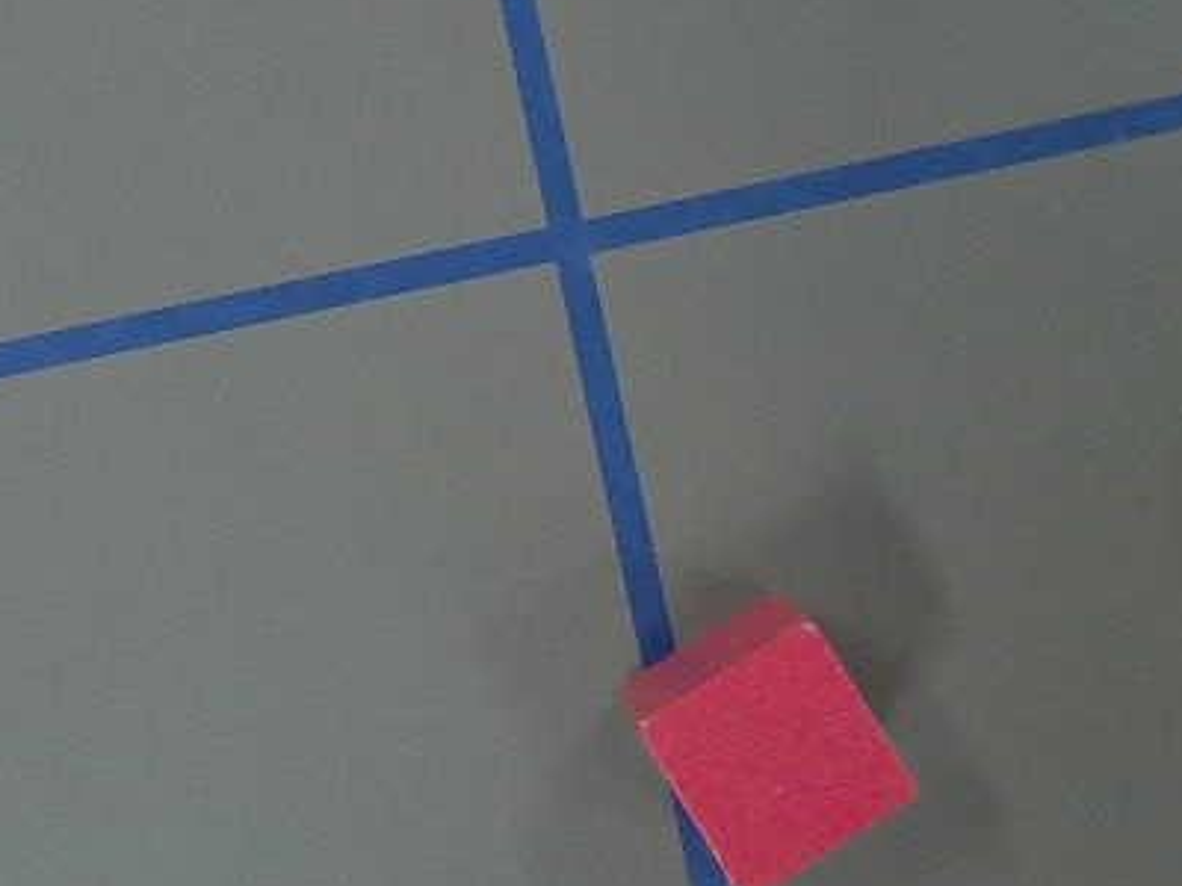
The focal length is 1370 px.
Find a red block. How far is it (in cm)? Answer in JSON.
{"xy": [760, 727], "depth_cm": 34.0}
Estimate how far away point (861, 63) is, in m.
0.394
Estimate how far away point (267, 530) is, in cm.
38.8
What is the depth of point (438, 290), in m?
0.391
